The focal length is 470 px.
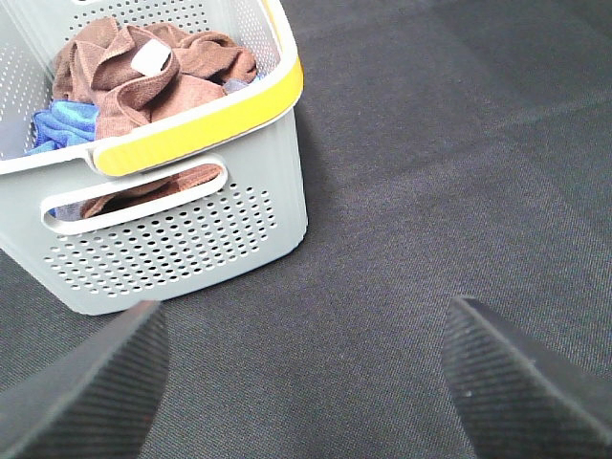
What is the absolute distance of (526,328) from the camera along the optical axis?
1.219ft

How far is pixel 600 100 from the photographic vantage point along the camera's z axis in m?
0.528

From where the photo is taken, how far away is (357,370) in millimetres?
366

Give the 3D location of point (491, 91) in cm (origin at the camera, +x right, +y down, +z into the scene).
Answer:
(22.2, -13.9, 56.2)

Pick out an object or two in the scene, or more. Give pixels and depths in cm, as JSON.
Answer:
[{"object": "grey perforated basket", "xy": [192, 249], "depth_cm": 38.1}, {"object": "blue cloth", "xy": [60, 125], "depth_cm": 47.4}, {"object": "reddish-brown towel", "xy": [154, 72], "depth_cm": 44.8}]

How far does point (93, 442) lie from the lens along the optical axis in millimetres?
81

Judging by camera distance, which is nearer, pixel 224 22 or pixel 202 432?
pixel 202 432

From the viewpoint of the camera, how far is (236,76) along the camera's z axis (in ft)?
1.785

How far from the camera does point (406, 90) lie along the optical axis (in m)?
0.582

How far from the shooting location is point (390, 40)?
657 mm

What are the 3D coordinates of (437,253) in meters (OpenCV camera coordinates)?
(0.120, 0.041, 0.425)

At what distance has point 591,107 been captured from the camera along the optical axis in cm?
52.3

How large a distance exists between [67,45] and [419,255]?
0.455m

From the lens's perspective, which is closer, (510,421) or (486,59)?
(510,421)

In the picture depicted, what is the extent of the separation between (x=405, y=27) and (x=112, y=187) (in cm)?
51.8

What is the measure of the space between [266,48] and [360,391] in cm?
32.0

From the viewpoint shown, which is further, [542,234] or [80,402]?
[542,234]

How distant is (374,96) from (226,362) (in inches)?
14.30
